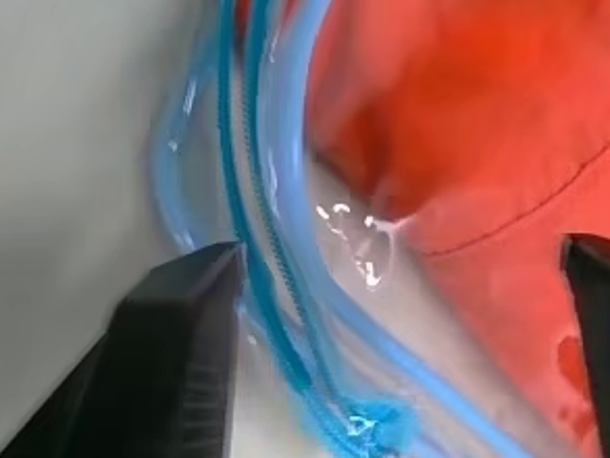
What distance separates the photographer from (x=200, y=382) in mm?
76

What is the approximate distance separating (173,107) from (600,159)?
8.0cm

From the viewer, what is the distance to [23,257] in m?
0.129

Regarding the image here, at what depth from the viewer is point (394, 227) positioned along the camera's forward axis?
0.142 metres

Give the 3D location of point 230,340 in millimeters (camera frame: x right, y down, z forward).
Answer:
(-8, 12, 94)

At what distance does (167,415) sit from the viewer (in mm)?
69

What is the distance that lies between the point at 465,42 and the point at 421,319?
5.1 centimetres

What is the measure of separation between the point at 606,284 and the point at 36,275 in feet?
0.279

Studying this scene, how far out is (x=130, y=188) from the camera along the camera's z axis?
138 mm

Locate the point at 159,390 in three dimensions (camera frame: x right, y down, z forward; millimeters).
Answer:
(-12, 13, 70)

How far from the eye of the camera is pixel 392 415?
0.136 m

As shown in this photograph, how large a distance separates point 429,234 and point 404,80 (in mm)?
27

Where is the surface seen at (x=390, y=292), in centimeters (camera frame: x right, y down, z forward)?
(1.5, 1.1, 14.5)

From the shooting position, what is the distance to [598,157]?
153mm

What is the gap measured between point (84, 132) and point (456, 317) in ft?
0.238

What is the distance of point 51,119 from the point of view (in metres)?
0.135

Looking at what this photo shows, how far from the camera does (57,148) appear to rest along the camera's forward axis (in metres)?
0.134
